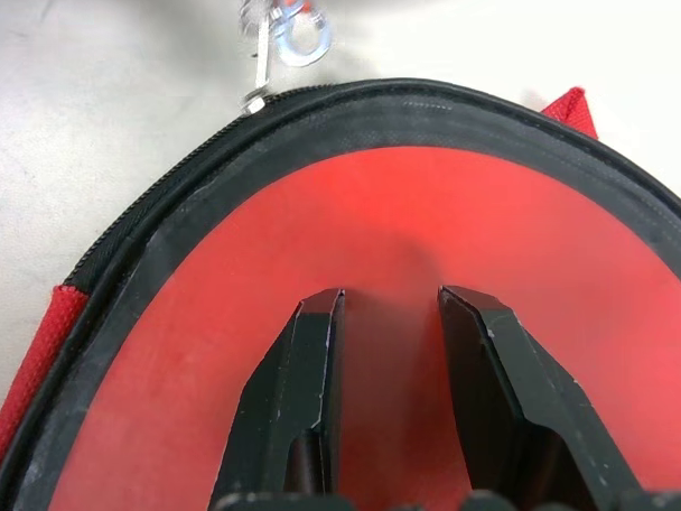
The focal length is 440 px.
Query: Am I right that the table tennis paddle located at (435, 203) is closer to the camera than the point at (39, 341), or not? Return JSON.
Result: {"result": false}
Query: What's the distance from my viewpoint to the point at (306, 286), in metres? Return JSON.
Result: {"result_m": 0.100}
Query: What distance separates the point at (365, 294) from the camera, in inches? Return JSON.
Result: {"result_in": 4.0}
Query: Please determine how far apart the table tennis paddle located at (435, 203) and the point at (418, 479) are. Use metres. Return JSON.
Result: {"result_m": 0.064}
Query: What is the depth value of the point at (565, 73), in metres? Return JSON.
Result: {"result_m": 0.149}
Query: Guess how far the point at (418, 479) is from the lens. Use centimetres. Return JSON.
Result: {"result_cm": 8.4}
